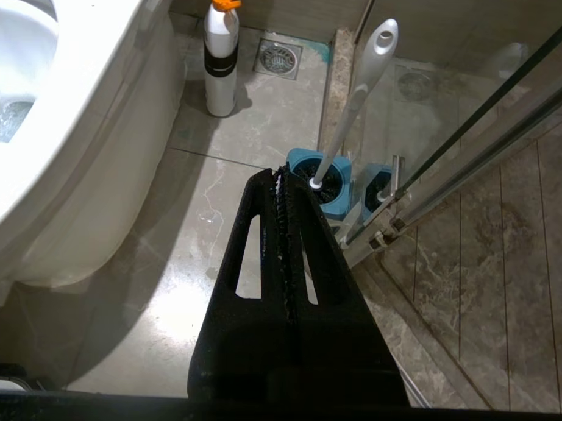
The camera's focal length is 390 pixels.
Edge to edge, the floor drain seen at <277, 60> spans 4 in.
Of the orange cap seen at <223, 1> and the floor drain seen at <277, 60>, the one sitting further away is the floor drain.
